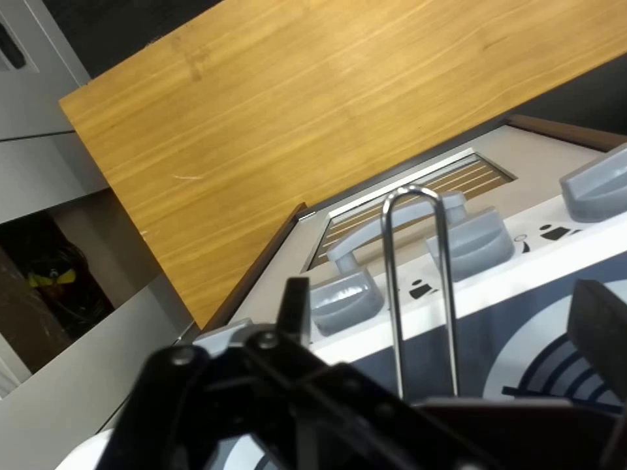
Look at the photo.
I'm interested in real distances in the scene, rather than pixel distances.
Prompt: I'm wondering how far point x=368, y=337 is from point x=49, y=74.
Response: 990 millimeters

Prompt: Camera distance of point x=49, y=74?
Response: 960 millimeters

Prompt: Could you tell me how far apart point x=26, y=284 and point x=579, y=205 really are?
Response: 941 millimeters

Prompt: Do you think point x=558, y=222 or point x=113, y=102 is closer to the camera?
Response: Point x=558, y=222

